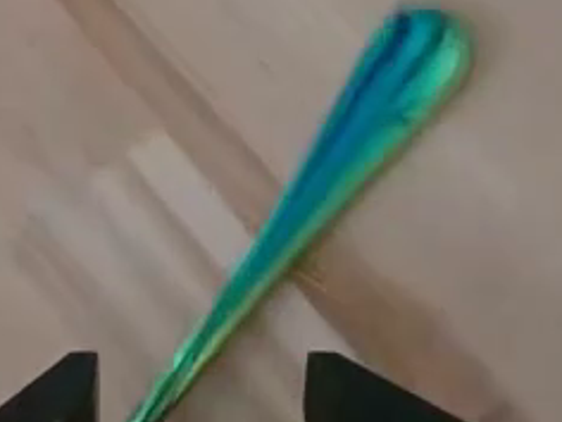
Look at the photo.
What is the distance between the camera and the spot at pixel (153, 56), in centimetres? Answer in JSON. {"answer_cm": 16.1}
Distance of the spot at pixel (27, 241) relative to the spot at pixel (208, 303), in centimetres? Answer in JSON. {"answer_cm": 3.8}
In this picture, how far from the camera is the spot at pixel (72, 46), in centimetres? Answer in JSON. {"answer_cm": 16.1}
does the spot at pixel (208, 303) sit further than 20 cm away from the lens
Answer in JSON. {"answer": false}
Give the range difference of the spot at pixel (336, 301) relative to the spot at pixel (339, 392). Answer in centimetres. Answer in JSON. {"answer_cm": 5.3}
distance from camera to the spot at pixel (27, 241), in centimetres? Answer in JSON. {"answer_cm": 14.8}
